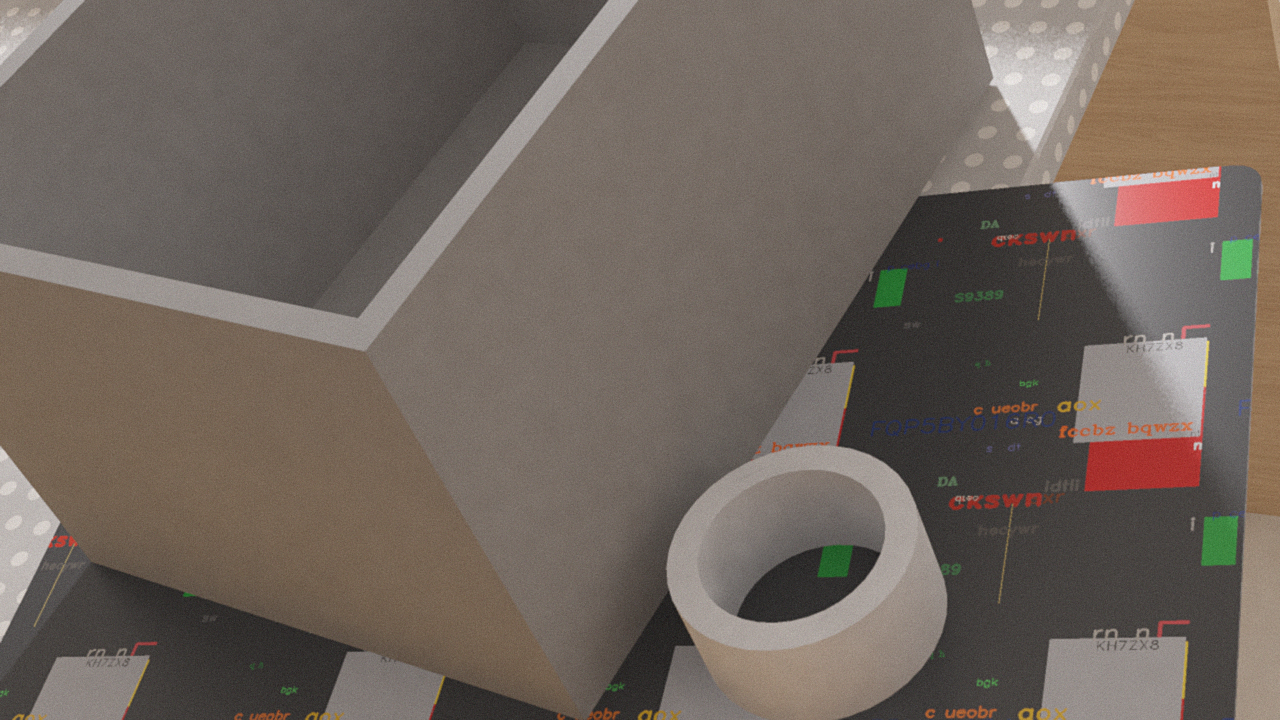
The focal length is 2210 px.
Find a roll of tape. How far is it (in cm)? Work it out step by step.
Pixel: (784, 525)
Edge pixels: (749, 462), (871, 706)
Size in the image = sqrt((871 - 749)^2 + (706 - 462)^2) = 273 px
Real size ≈ 11.1 cm
Distance = focal length * real size / size in the image = 2210 * 11.1 / 273 = 89.9 cm
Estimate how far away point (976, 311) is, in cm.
98.4
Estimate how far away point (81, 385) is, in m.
0.904
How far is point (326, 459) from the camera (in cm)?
83.4
